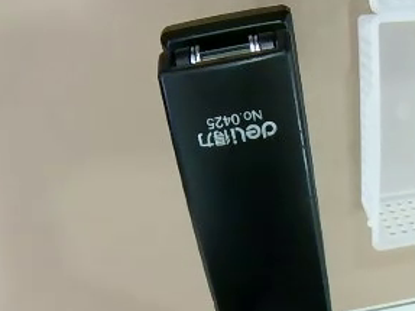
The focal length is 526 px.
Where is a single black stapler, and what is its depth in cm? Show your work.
Pixel: (246, 243)
Edge pixels: (196, 240), (319, 222)
Size in the image = sqrt((319 - 196)**2 + (240 - 222)**2) = 124 px
True size ~ 2.7 cm
Depth = focal length * true size / size in the image = 526 * 2.7 / 124 = 11.5 cm
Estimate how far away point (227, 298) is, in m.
0.118
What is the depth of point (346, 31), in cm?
45.1
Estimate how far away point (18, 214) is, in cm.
48.4
